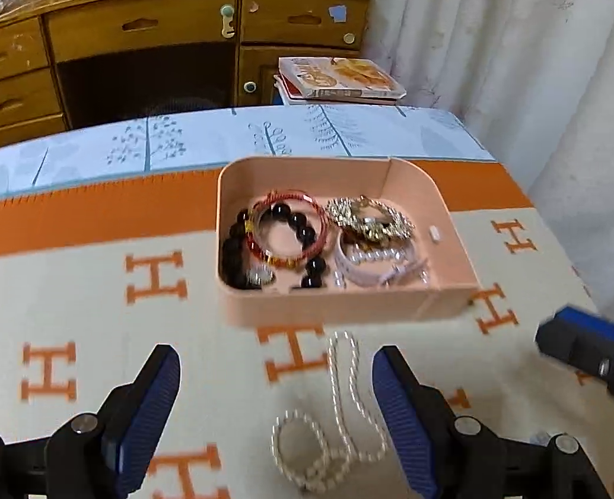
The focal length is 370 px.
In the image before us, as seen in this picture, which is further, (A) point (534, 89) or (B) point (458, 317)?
(A) point (534, 89)

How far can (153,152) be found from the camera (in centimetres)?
34.2

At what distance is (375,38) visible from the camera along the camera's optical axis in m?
0.87

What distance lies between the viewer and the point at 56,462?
0.175 feet

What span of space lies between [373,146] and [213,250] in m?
0.22

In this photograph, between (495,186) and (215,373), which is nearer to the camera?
(215,373)

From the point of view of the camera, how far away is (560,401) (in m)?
0.23

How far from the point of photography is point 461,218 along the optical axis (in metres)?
0.34

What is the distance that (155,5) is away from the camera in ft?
2.22

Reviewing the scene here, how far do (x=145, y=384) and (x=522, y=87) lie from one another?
0.64 meters

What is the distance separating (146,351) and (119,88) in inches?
45.08

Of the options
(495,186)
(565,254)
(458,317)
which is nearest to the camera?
(458,317)

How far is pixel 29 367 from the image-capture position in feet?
0.62

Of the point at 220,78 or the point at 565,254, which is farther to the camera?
the point at 220,78

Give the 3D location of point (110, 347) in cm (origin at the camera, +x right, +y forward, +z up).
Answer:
(-13.1, 21.3, -6.6)

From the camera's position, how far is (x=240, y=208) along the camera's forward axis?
0.947 feet

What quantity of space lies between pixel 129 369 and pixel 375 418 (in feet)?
0.53

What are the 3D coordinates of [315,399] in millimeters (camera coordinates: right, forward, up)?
(7, 217, -94)

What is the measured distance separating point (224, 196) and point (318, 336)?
0.12m

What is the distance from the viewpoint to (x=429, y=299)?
0.779 ft

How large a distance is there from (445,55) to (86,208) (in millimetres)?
724

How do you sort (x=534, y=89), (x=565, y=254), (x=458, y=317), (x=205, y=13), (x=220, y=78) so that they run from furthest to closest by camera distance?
1. (x=220, y=78)
2. (x=205, y=13)
3. (x=534, y=89)
4. (x=565, y=254)
5. (x=458, y=317)

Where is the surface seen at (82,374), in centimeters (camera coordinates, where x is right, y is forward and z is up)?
(-14.6, 19.7, -8.2)
